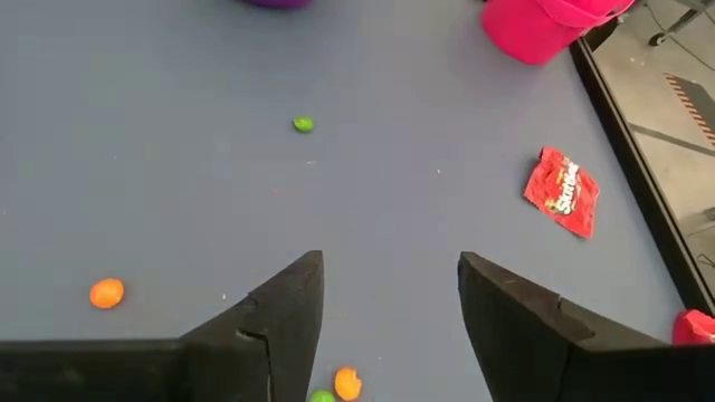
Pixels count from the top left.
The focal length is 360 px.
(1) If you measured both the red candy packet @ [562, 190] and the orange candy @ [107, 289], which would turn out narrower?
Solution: the orange candy
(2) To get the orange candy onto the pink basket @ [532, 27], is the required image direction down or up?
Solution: up
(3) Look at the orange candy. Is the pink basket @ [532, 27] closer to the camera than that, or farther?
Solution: farther
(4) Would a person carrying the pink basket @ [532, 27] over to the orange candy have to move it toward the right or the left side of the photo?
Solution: left
